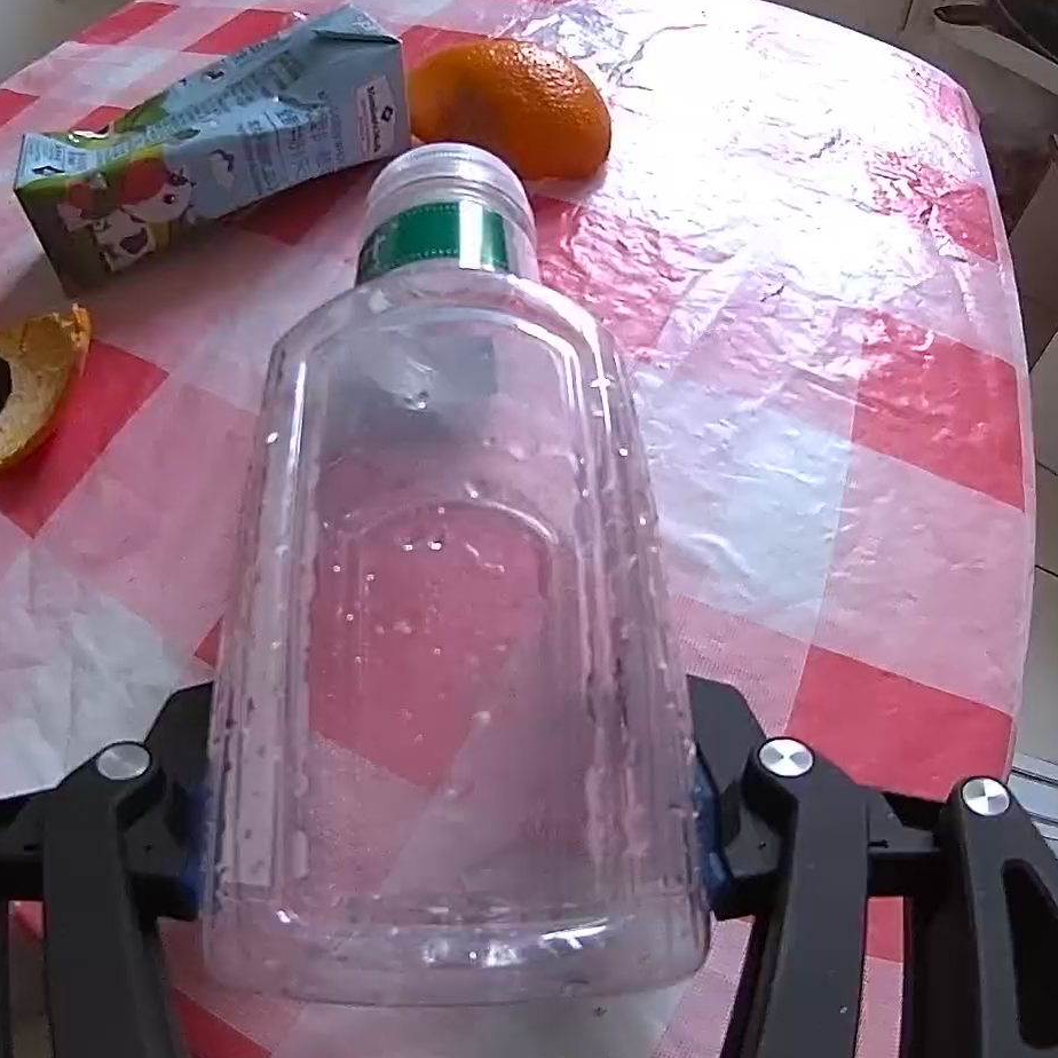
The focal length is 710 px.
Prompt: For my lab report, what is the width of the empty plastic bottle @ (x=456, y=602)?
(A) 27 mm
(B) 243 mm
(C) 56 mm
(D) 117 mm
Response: (C) 56 mm

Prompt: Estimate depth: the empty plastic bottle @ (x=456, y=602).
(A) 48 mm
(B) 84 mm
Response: (B) 84 mm

